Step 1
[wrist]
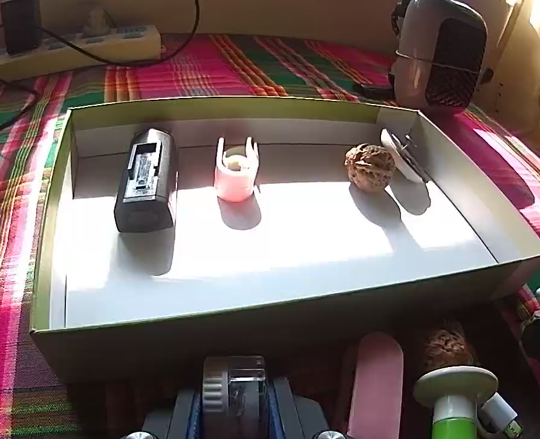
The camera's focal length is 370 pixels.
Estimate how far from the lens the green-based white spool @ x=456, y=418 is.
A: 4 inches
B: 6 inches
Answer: A
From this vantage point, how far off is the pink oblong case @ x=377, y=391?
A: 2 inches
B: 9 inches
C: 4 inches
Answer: C
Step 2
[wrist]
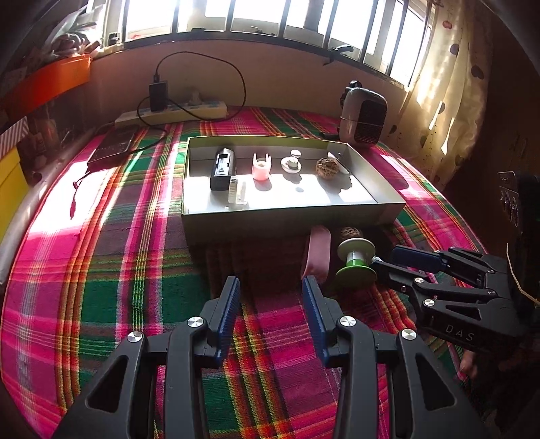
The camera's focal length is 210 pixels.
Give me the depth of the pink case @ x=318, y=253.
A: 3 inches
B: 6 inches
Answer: B
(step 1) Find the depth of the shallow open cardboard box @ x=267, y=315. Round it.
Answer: 4 inches
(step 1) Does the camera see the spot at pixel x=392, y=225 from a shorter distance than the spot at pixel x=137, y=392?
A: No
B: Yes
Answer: A
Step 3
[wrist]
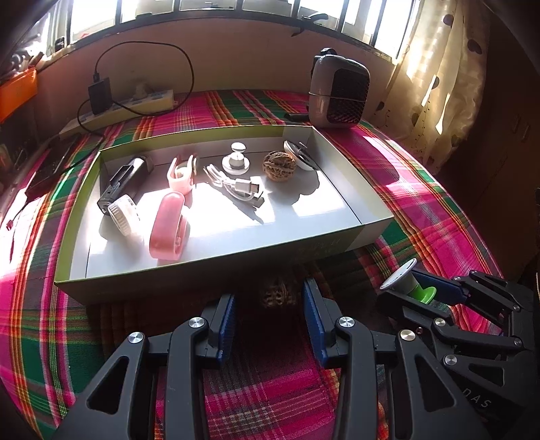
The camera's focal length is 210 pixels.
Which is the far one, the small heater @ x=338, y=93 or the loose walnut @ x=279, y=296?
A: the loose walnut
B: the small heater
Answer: B
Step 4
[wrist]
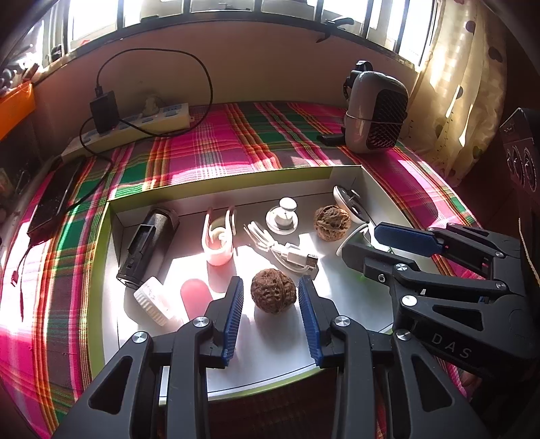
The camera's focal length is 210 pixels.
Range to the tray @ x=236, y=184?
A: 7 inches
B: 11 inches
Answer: A
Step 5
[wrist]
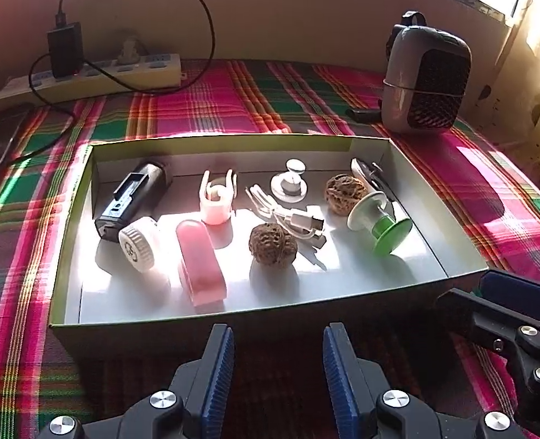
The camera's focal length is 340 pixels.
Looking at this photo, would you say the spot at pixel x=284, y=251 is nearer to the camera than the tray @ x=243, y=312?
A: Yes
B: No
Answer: B
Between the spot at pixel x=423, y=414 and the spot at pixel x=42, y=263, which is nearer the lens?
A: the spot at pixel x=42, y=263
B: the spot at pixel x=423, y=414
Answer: B
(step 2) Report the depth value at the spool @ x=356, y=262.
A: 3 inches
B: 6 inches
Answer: B
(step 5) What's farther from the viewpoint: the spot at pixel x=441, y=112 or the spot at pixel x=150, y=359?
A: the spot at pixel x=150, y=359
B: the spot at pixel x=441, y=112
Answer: B
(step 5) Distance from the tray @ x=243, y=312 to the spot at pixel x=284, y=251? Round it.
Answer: 2 inches
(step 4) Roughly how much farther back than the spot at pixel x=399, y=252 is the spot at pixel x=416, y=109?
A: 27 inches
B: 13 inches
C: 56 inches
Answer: B
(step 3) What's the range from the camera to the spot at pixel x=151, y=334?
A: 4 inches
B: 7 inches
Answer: A
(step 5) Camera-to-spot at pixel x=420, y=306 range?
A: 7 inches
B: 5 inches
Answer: A
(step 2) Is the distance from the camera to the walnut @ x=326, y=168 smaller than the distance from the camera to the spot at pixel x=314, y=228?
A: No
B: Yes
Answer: A
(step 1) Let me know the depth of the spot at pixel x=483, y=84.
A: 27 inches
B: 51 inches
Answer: A
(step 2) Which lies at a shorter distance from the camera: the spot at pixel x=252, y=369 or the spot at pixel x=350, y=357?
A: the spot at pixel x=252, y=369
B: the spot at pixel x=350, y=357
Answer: B
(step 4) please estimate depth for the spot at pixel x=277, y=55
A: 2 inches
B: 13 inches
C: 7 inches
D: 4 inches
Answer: B
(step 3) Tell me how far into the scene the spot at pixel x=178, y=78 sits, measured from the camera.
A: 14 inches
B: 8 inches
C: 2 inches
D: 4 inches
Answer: A
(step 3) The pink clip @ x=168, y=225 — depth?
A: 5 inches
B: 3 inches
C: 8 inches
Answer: A
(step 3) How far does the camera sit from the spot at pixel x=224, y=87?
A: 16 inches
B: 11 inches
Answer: A
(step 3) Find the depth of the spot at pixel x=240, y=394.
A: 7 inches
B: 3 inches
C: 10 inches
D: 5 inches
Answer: B
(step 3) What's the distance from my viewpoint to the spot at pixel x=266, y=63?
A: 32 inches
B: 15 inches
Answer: B
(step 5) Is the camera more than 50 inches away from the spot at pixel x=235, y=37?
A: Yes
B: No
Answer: B
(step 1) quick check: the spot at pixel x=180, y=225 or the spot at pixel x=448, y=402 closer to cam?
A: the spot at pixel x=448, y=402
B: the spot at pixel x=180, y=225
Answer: A
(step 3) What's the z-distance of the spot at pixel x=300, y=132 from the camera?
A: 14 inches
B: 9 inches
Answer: B
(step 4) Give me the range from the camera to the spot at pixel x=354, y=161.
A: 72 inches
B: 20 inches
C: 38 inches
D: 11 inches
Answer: D
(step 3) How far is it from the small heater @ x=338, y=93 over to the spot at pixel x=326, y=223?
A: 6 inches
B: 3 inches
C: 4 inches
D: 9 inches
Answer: D
